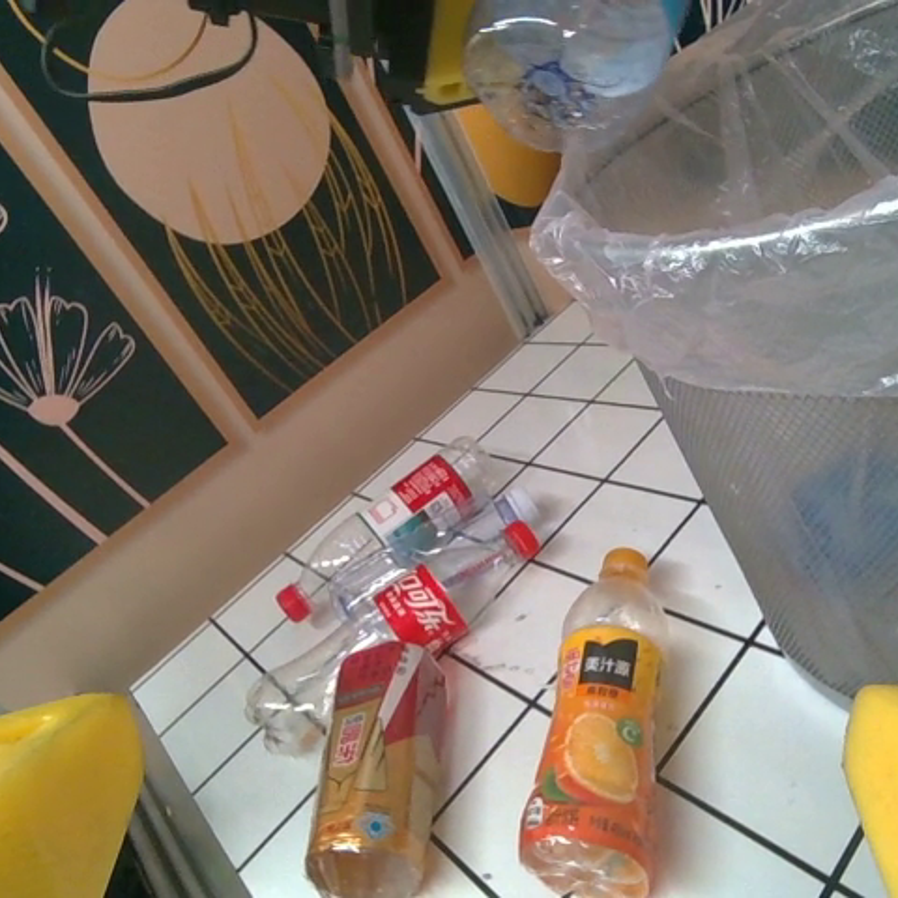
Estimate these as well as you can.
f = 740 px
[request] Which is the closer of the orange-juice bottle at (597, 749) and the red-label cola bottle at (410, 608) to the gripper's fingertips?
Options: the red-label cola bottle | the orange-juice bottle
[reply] the orange-juice bottle
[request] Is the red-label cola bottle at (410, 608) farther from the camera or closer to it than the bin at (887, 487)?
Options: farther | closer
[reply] farther
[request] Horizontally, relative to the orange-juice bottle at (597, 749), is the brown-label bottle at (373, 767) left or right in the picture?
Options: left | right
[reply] left
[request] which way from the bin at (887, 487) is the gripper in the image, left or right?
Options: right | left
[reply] left
